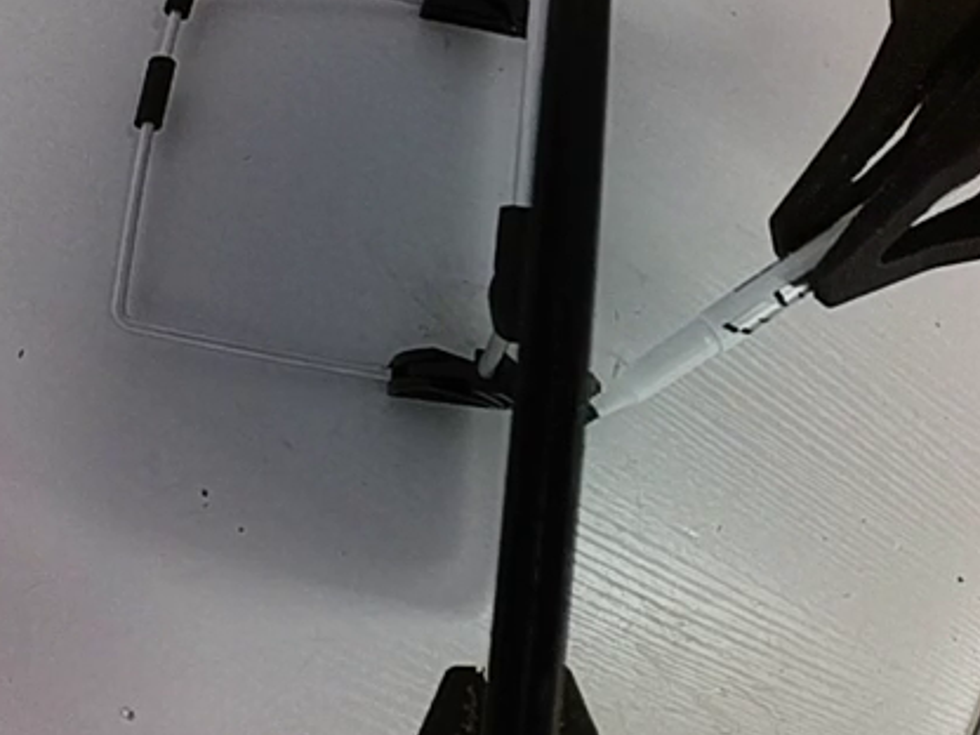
From the camera, how far is the black bar @ [543, 486]? ~6.2 cm
To center the black bar @ [543, 486] on the gripper's axis, what sideways and vertical motion is required? right 0.2 cm and up 4.6 cm
